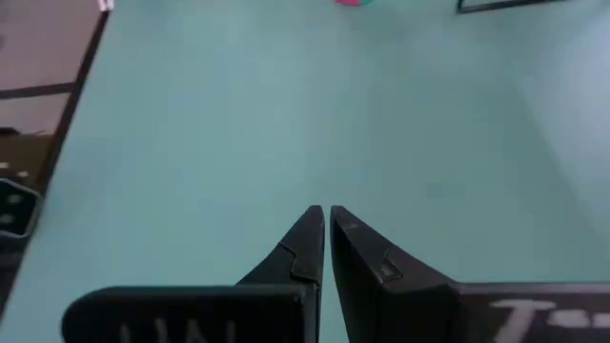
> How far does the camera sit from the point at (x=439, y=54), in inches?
13.7 inches.
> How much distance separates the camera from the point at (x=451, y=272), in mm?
240 millimeters.
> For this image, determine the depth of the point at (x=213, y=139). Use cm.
31.8 centimeters.
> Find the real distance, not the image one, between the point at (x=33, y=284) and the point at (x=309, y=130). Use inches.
10.9 inches.
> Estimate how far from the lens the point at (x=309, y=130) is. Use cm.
31.4 centimeters.
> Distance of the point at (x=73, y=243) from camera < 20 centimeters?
No.
